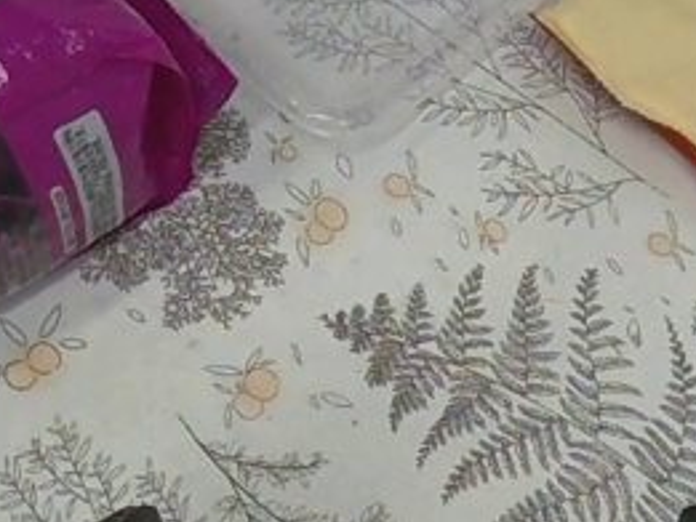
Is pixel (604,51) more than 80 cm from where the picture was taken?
no
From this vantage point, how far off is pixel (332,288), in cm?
35.0 cm or so.
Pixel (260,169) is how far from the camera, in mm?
About 365 mm.
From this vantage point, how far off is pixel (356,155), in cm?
It's roughly 37.2 cm from the lens.
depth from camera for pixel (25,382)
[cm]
32.4 cm or so.
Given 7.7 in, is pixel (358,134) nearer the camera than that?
no
